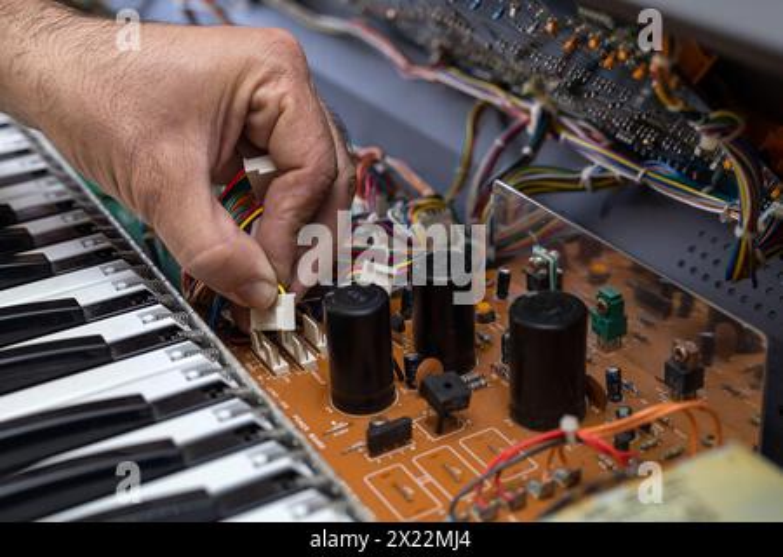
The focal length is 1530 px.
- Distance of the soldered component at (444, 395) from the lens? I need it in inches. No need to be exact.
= 17
